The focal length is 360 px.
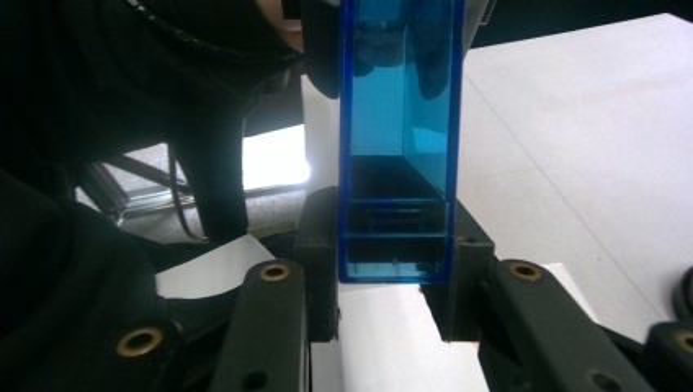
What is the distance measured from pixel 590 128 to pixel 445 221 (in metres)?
0.326

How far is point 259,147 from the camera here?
1499 mm

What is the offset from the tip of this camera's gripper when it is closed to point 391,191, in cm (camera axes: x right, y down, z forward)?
(0.1, -0.7, -3.3)

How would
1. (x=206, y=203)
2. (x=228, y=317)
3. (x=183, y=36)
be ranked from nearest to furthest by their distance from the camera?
(x=228, y=317) → (x=183, y=36) → (x=206, y=203)

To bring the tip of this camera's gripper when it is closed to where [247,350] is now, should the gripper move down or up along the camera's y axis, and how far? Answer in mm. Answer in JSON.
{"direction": "down", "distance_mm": 17}

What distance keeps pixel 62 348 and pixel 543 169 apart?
1.171ft

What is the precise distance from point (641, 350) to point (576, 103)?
364mm

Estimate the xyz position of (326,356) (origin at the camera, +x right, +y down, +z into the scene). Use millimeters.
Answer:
(-12, 95, 207)

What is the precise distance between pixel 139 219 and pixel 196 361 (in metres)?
1.491

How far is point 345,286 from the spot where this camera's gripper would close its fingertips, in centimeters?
13.9

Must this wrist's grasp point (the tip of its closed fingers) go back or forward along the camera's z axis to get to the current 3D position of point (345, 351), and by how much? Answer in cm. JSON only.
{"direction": "forward", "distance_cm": 9.5}

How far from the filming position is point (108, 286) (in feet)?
0.770

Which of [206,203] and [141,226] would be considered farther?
[141,226]

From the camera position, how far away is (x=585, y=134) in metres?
0.319

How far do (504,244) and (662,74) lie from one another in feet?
0.983

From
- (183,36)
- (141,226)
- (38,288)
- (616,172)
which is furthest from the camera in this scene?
(141,226)

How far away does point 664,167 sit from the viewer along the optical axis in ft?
0.911

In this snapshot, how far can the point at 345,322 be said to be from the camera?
0.725ft

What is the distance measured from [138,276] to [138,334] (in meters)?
0.229

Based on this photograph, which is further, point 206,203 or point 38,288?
point 206,203

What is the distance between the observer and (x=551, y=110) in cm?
35.1

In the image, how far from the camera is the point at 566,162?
29.6 centimetres

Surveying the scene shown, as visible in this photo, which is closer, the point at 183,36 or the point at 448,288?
the point at 448,288

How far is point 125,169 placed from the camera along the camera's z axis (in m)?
1.233

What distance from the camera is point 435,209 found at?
78 mm

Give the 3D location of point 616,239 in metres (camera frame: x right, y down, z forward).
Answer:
(0.183, 0.030, 0.237)

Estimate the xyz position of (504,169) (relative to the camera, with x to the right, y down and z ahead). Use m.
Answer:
(0.134, -0.022, 0.301)
